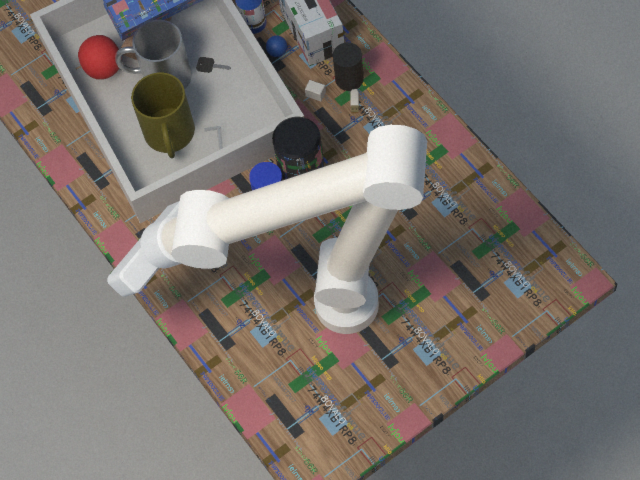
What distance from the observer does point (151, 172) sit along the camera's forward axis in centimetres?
232.9

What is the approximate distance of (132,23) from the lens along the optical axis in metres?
2.298

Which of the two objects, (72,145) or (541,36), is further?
(541,36)

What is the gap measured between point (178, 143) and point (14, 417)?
0.794 meters

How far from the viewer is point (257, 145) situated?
2.276 metres

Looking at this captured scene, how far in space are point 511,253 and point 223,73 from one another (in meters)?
0.568

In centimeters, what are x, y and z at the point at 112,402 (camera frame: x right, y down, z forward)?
(-40.3, 31.6, 282.1)

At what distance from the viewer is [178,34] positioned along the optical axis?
232.6 centimetres

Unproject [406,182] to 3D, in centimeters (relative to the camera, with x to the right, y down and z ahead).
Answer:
(10.4, -6.9, 175.1)

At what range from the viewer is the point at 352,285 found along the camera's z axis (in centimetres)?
205.8

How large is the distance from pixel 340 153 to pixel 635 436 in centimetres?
85.2

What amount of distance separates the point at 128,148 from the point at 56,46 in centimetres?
24.2

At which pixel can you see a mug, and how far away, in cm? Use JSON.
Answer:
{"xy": [158, 46], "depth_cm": 238.5}

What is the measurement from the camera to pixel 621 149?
2.985 metres

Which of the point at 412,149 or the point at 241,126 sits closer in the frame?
the point at 412,149

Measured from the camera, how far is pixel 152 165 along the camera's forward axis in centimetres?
233.4

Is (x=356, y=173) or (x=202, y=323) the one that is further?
(x=202, y=323)

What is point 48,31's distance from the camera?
7.972ft
